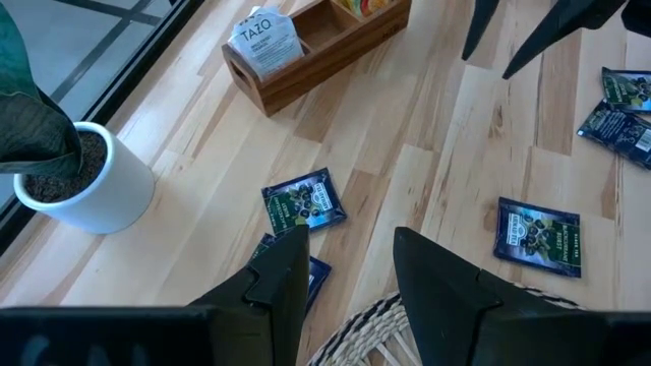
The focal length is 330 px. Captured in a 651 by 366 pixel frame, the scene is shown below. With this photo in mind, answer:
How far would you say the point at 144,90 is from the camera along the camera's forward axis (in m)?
0.442

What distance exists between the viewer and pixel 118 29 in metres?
1.909

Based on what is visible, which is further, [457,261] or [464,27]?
[464,27]

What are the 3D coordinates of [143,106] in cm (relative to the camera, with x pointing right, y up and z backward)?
(-24.2, 10.5, -43.0)

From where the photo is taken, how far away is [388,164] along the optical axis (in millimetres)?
369

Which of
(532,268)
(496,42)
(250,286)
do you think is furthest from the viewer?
(496,42)

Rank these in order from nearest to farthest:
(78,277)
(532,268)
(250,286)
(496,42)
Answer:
(250,286), (532,268), (78,277), (496,42)

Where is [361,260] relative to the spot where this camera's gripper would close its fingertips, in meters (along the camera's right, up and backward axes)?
(0.023, -0.054, -0.214)

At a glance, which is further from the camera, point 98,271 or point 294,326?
point 98,271

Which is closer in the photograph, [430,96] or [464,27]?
[430,96]

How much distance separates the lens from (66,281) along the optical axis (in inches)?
13.07

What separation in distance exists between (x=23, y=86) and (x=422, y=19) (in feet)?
1.502

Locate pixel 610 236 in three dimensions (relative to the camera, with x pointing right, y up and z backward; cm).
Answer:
(27.5, -4.9, -31.7)

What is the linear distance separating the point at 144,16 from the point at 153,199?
2.085 m

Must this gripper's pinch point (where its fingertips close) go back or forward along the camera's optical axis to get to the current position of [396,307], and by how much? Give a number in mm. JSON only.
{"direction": "forward", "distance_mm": 186}

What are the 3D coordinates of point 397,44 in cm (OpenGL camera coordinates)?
(9.6, 19.5, -45.1)

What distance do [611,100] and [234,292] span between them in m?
0.490

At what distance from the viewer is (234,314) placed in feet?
0.128

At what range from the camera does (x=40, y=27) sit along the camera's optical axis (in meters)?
1.955

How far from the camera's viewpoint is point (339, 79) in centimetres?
42.9

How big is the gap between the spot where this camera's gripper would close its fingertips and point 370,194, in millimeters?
247

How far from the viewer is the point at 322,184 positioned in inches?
14.13

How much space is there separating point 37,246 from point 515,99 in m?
0.569

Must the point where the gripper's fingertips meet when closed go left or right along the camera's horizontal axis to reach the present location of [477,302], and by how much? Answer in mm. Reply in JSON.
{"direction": "right", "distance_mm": 18}

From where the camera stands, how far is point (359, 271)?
0.319 metres

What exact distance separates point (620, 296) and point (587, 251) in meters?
0.044

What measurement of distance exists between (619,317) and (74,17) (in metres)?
2.707
